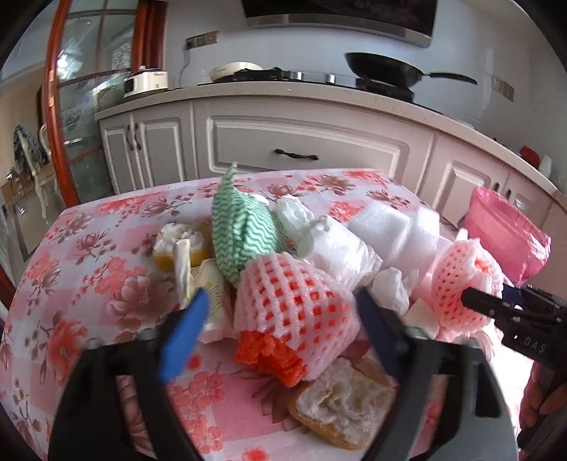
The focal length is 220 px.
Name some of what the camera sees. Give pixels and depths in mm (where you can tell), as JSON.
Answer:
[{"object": "paper wrapper", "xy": [202, 284]}, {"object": "flowered table", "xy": [106, 248], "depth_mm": 233}, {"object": "yellow sponge", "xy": [344, 408], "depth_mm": 98}, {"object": "green zigzag cloth", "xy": [241, 231], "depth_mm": 186}]

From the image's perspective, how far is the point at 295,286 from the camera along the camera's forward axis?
0.126m

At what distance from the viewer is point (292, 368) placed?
106 millimetres

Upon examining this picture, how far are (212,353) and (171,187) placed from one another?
0.333 metres

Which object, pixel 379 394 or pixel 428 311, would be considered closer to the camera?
pixel 379 394

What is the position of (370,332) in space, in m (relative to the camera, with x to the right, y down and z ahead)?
(0.042, 0.047, 0.089)

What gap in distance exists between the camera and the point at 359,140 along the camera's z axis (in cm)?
51.9

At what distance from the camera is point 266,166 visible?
0.655 metres

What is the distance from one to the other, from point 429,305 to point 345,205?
0.744ft

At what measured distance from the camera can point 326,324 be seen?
114mm

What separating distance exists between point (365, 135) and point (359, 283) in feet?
1.545

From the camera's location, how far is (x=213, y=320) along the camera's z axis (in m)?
0.140

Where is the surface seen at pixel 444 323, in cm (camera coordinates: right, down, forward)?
(14.6, 8.2, 14.4)

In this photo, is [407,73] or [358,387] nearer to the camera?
[358,387]

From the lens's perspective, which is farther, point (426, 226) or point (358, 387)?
point (426, 226)

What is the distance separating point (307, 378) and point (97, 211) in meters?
0.439

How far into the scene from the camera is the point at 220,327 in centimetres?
14.0

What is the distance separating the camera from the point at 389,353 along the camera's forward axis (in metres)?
0.069
